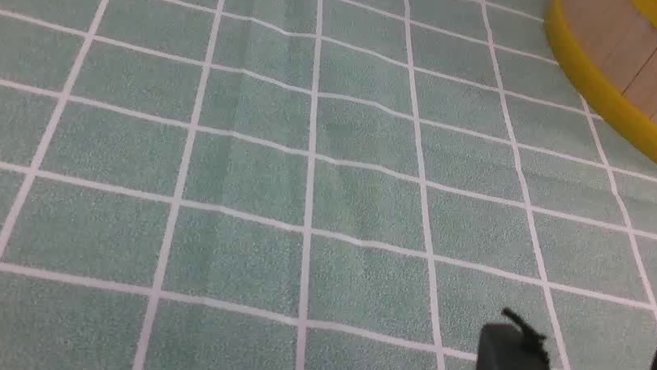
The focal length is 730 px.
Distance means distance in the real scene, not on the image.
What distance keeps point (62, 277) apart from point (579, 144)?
250mm

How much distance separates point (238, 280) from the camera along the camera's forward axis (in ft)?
0.78

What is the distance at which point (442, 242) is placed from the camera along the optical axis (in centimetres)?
28.2

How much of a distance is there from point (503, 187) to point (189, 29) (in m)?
0.15

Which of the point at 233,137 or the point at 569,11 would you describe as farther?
the point at 569,11

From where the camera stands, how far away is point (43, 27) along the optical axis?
29.3 centimetres

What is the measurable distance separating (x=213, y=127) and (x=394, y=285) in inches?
3.65

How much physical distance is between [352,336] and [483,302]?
0.06 metres

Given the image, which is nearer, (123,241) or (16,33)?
(123,241)

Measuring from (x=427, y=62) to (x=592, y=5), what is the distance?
9.5 cm

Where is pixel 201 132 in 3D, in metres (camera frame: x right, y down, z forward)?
(-0.049, -0.020, 0.281)

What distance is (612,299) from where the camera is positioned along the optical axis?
0.29m

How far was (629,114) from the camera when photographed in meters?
0.37

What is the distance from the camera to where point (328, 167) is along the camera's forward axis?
29.1cm

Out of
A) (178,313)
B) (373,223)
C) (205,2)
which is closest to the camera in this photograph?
(178,313)

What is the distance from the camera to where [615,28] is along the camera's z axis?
37.1cm

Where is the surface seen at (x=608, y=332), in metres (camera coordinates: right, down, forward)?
(0.105, 0.055, 0.278)

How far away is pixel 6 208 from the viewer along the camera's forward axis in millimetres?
229

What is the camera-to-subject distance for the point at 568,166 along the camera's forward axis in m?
0.34

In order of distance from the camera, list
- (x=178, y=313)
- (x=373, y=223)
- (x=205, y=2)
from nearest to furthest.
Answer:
(x=178, y=313), (x=373, y=223), (x=205, y=2)

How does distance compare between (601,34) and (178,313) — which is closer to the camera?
(178,313)

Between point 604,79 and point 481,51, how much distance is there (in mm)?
63

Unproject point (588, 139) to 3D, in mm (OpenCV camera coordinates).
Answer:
(127, -22, 365)
